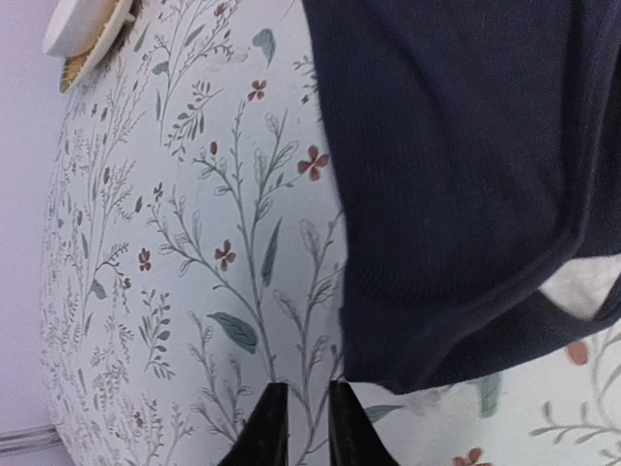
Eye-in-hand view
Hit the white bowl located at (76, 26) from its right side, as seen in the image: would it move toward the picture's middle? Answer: no
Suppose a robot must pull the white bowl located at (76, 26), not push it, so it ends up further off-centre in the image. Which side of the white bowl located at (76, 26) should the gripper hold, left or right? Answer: left
